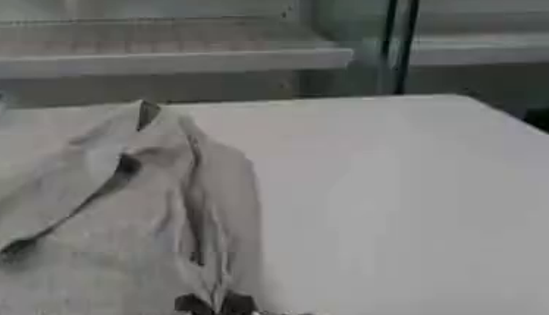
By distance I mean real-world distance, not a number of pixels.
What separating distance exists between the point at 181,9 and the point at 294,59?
455 mm

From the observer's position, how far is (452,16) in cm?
137.4

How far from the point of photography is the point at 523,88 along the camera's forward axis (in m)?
1.643

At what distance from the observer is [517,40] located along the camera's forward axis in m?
1.191

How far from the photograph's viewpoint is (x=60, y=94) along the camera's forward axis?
131.1 centimetres

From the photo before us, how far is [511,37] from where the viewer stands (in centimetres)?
121.8

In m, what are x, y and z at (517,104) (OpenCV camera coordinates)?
(0.740, -0.157, 1.641)

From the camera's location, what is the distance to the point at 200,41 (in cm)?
109.6

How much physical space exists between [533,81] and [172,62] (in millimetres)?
1191

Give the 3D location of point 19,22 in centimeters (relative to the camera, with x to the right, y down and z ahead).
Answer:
(-67.4, -36.0, 123.6)

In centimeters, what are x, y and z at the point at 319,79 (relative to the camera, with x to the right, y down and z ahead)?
(10.9, -19.9, 131.5)

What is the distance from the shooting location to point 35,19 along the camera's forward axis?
124.4 cm

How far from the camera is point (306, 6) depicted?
4.433 ft

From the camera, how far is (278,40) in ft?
3.629
